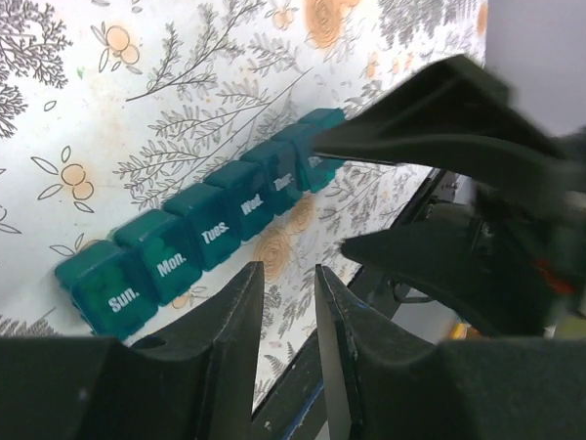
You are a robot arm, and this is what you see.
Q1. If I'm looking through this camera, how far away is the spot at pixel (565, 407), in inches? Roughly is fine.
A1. 1 in

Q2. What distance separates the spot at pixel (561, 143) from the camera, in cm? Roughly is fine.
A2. 13 cm

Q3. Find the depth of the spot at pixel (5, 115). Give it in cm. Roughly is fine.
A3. 14 cm

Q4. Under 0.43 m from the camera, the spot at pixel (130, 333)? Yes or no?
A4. yes

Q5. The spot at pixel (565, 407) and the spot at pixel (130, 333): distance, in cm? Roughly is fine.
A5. 18 cm

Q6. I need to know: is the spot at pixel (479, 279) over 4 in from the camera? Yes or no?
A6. yes

